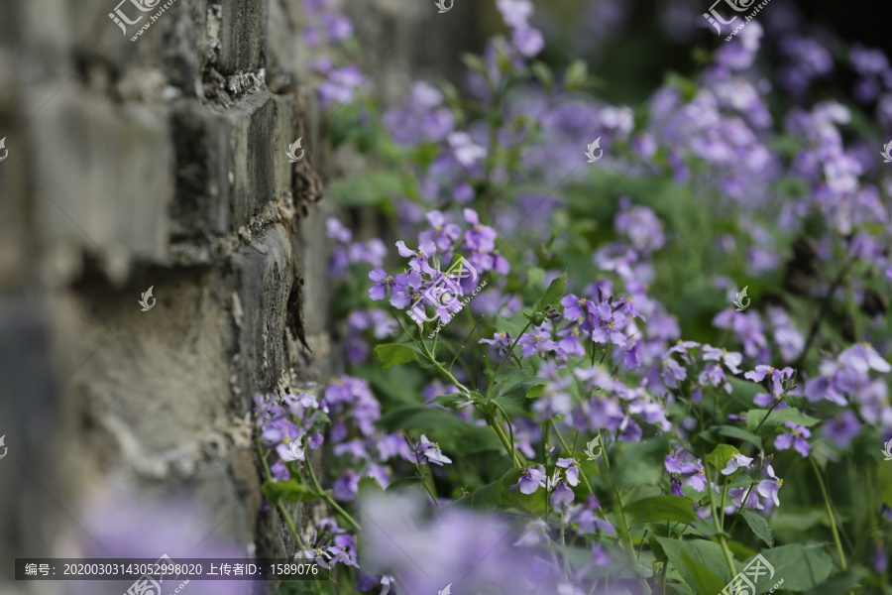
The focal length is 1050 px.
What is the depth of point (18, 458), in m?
0.439
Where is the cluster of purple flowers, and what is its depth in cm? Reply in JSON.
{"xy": [430, 272], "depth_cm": 58.7}
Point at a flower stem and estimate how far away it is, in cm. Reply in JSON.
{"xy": [830, 515], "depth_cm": 60.7}
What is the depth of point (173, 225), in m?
0.486
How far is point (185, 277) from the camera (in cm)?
51.4
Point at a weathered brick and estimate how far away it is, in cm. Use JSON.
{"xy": [262, 309], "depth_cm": 56.2}
